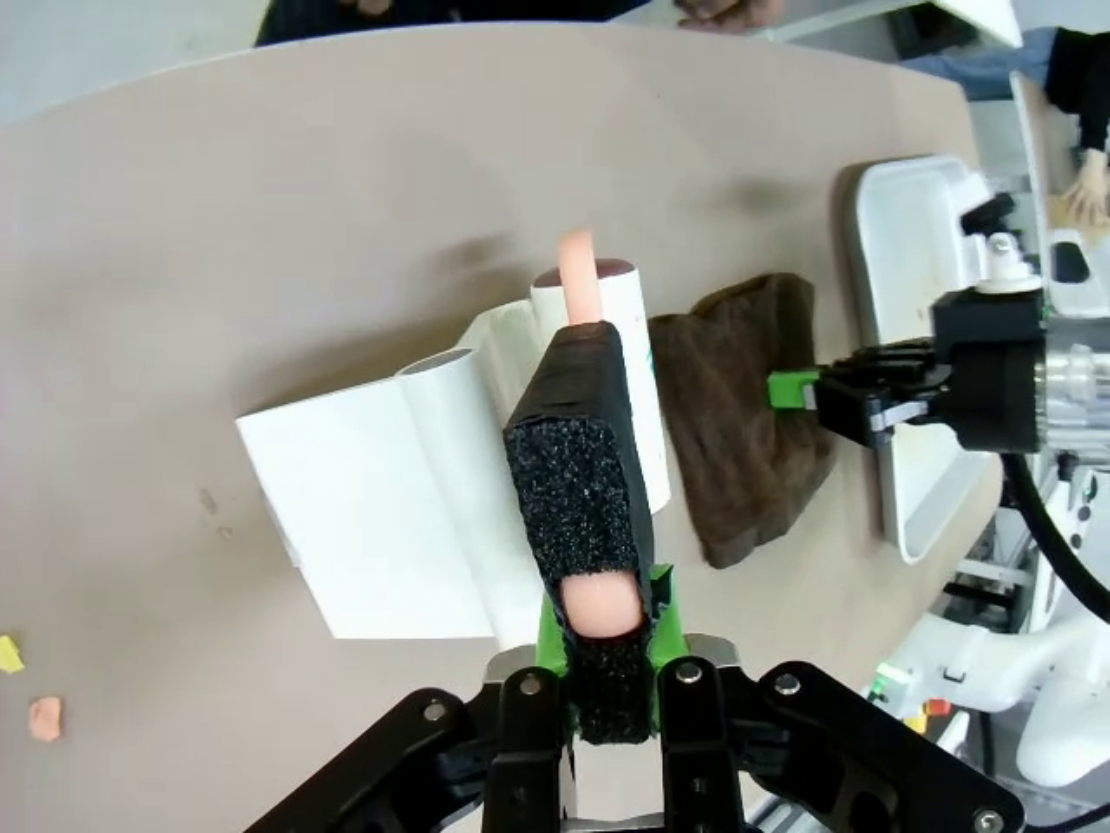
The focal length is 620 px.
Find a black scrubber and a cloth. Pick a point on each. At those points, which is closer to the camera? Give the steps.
Black scrubber: pixel (568, 432), depth ≈ 9.4 cm
Cloth: pixel (753, 460), depth ≈ 37.9 cm
Compare the depths: 9.4 < 37.9
Closer: black scrubber
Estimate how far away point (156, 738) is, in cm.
20.8
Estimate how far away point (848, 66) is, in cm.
45.2
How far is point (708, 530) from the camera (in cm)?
37.8
